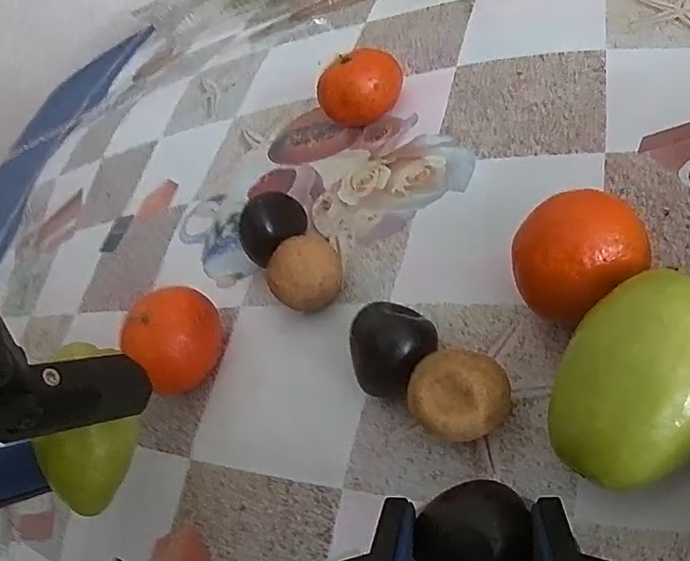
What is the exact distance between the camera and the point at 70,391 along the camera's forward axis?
131 mm

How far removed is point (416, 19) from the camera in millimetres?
272

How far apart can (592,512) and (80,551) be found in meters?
0.19

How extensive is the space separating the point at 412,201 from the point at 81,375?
0.409ft

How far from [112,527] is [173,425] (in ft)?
0.16

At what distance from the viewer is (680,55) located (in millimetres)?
177

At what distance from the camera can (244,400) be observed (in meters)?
0.19

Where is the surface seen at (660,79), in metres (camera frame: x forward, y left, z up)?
(0.175, -0.113, 0.081)

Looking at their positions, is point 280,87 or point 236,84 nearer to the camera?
point 280,87

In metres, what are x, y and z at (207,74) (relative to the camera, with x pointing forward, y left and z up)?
(0.355, 0.098, 0.141)

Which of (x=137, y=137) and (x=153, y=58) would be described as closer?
(x=137, y=137)

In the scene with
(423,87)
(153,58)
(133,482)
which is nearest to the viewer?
(133,482)

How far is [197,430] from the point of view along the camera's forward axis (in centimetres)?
19.0

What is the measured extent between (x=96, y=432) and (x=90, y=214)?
23.1cm

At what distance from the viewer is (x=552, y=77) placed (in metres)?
0.20

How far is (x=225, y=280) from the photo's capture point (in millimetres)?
227

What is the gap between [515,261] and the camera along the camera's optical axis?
0.438 ft

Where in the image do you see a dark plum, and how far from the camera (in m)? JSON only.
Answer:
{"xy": [473, 537], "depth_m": 0.101}
